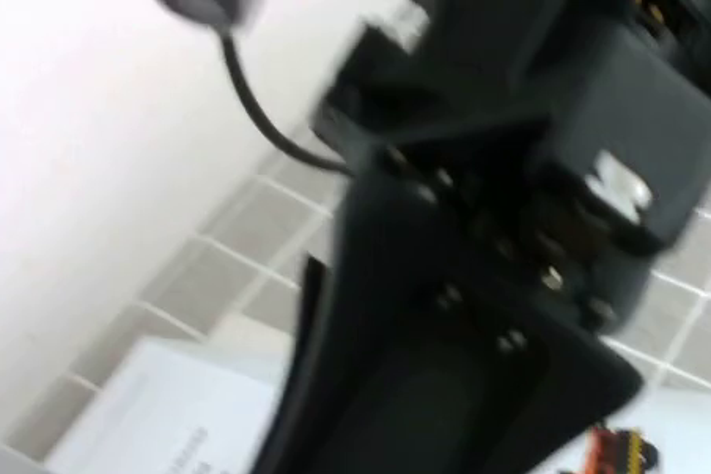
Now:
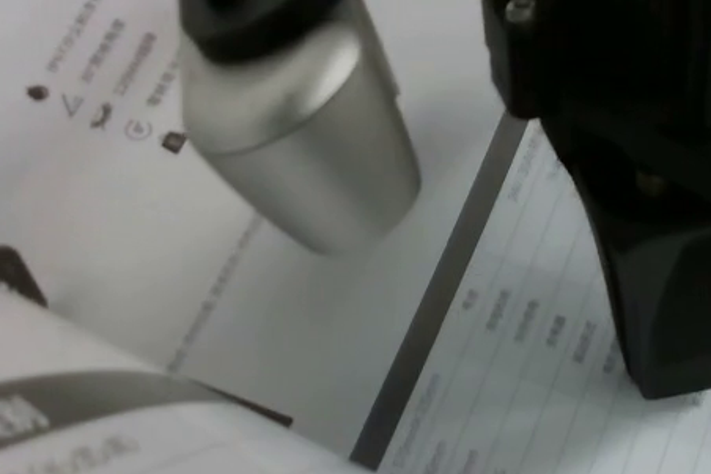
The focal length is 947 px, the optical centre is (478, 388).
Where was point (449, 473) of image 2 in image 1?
out of view
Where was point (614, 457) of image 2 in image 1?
out of view
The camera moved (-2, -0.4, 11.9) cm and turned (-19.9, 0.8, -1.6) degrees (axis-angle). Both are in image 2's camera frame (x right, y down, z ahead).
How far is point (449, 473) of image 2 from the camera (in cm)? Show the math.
Match in image 1: out of view, so can't triangulate
Depth ~ 29.3 cm
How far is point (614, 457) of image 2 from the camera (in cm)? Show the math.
Match in image 1: out of view, so can't triangulate
Depth ~ 29.2 cm
